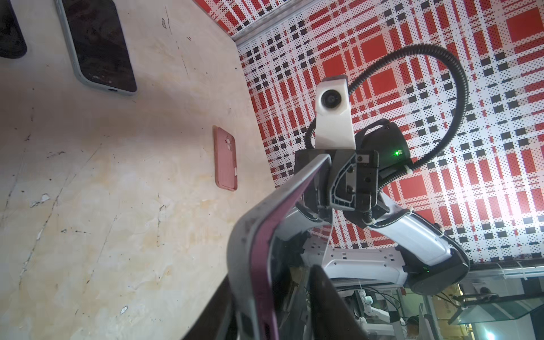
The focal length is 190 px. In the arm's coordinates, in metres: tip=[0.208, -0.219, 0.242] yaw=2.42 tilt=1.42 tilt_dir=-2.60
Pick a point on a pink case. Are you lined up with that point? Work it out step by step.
Pink case: at (225, 160)
Spot straight below the gripper: (36, 319)
Gap right in the picture ≈ 0.157 m
Gap up in the picture ≈ 0.324 m
Picture right, in the arm's axes = (cos(yaw), sin(yaw)) = (cos(2.42), sin(2.42)) = (-0.751, 0.661)
Picture up, in the arm's axes = (-sin(yaw), cos(yaw)) = (-0.661, -0.751)
Move = gap right × picture right + gap up × picture up = 0.157 × (-0.751, 0.661) + 0.324 × (-0.661, -0.751) = (-0.332, -0.140) m
New position = tip + move = (0.208, -0.219) + (-0.332, -0.140) = (-0.124, -0.359) m
Length of the move = √((-0.332)² + (-0.140)²) = 0.360 m
Lined up (within 0.02 m)? 0.360 ≥ 0.02, so no
